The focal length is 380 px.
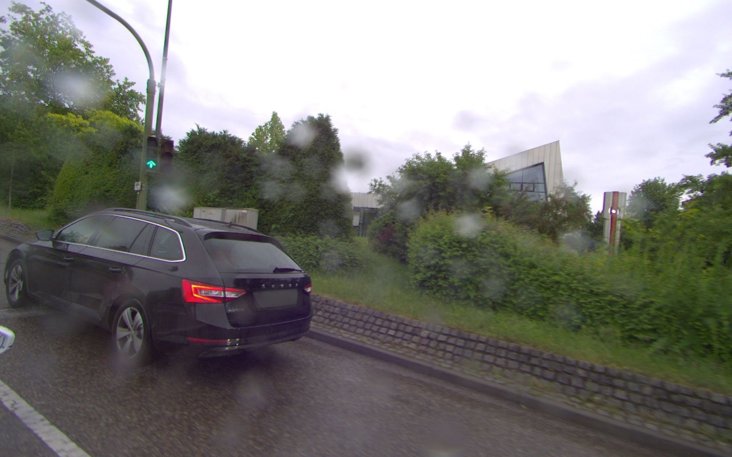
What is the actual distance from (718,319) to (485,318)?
2.98 metres

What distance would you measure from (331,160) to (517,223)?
17.5ft

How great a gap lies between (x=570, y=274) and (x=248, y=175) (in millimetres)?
8620

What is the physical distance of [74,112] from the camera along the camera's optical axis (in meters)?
30.2

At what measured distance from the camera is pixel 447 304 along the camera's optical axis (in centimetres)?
698

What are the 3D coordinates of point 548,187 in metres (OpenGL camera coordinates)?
(22.54, 6.20, -46.99)

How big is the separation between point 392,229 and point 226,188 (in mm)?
6490

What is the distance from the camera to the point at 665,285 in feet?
19.9

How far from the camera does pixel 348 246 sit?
9.84 meters

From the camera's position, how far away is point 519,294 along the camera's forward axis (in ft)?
22.0

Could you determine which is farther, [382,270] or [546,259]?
[382,270]

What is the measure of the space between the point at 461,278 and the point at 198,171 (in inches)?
337

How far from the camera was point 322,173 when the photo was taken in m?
9.91

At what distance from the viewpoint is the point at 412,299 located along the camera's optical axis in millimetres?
6824

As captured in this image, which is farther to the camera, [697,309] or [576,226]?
[576,226]

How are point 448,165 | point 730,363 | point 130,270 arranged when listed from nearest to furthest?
1. point 130,270
2. point 730,363
3. point 448,165

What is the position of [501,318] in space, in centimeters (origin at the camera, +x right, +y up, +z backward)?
(221, -126, -618)

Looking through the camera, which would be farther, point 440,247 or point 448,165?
point 448,165

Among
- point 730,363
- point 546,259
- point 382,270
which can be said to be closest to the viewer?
point 730,363

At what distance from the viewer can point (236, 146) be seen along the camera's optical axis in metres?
11.5

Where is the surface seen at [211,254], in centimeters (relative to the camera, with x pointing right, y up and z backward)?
(-142, -13, -342)

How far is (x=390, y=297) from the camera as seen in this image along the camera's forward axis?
21.6 ft

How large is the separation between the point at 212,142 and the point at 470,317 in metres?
9.44
